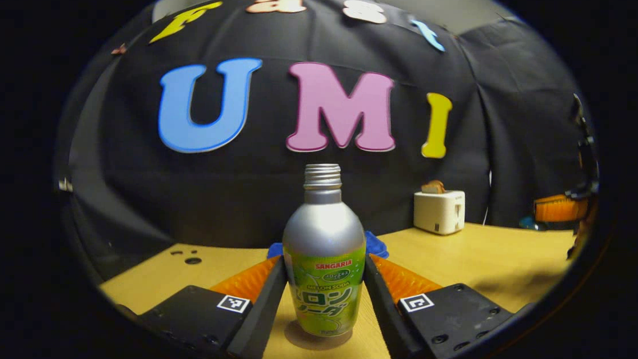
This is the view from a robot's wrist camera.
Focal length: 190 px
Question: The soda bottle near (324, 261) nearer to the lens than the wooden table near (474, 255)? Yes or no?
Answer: yes

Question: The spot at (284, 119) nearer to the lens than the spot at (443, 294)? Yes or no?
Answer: no

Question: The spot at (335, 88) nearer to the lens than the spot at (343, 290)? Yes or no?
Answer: no

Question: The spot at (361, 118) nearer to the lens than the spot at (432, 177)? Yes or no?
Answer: yes

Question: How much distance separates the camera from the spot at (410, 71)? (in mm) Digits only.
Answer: 470

